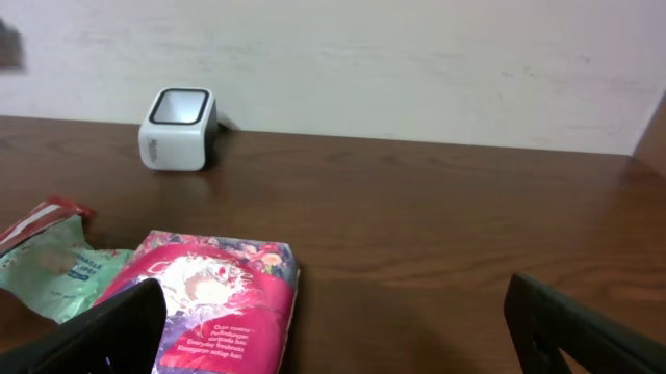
which one closer to gripper, the teal packet or the purple-pink pack?
=> The purple-pink pack
